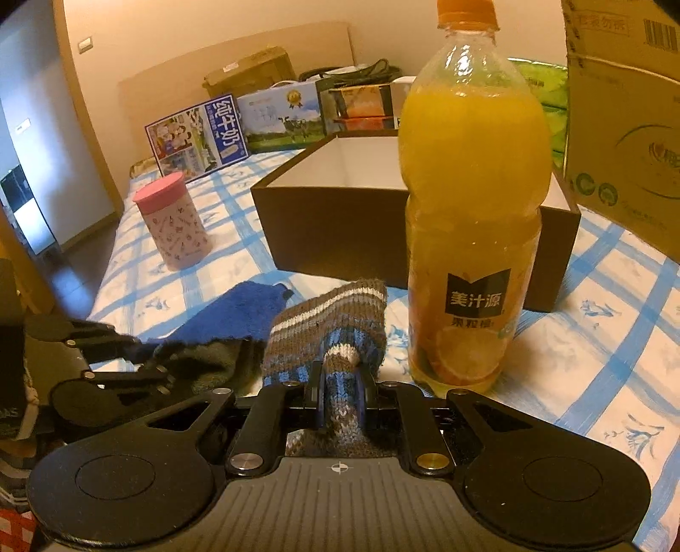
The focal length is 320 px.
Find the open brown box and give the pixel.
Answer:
(340, 221)

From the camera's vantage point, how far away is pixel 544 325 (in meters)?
0.272

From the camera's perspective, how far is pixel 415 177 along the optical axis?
15.6 centimetres

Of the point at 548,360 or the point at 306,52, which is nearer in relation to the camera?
the point at 548,360

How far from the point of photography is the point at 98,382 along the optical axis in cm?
15.3

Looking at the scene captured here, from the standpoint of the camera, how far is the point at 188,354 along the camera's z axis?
0.766 feet

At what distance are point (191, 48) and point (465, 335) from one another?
181.6 cm

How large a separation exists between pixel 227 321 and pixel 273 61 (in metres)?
1.488

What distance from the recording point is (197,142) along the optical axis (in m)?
0.793

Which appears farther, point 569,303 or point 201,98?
point 201,98

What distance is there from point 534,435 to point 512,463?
0.047 feet

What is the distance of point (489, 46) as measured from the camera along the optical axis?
10.8cm

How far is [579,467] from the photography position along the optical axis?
1.90 inches

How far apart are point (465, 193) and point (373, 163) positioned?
40.7 cm

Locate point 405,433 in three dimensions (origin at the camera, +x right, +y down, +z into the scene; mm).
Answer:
(16, 36, 73)

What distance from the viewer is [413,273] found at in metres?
0.196

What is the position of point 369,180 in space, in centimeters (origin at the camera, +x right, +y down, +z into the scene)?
(5.2, -19.8, 53.5)
